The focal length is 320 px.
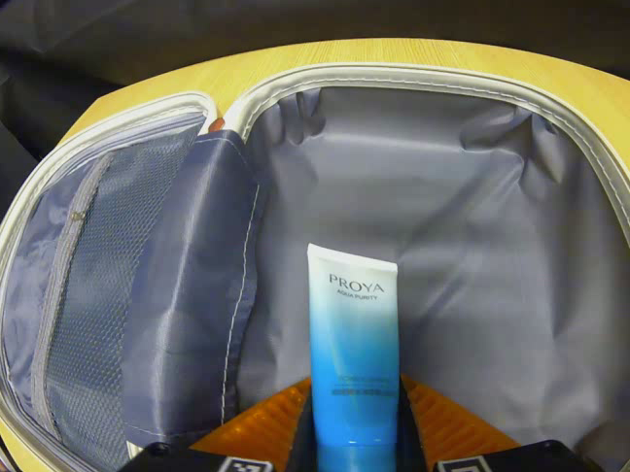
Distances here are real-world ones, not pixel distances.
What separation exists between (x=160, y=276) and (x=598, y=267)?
195mm

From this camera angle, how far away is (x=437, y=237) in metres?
0.166

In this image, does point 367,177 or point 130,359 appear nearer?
point 130,359

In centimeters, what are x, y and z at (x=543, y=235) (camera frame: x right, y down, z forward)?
(13.3, -0.2, 14.5)

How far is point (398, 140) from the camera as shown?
19.4 cm

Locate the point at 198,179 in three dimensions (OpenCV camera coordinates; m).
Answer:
(-0.051, -0.028, 0.127)

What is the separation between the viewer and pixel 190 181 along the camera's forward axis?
0.128 m

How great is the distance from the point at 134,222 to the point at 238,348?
0.109m

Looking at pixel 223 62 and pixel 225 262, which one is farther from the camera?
pixel 223 62

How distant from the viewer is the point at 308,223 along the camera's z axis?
0.596 feet

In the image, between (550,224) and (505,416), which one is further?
(550,224)

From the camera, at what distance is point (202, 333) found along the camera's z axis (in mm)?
108

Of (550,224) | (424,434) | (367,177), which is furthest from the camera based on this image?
(367,177)

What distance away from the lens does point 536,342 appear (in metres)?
0.121

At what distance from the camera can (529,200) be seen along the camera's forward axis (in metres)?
0.159

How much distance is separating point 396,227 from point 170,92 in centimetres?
37.4

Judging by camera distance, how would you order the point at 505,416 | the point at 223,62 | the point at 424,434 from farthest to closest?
the point at 223,62, the point at 505,416, the point at 424,434

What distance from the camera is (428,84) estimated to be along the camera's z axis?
0.153 m

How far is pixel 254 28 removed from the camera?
0.314 m

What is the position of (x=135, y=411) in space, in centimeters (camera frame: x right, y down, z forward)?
(-6.6, 6.6, 7.8)

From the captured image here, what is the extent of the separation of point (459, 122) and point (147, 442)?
0.243 m

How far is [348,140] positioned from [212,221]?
0.119 meters

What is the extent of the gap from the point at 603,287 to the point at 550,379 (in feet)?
0.198
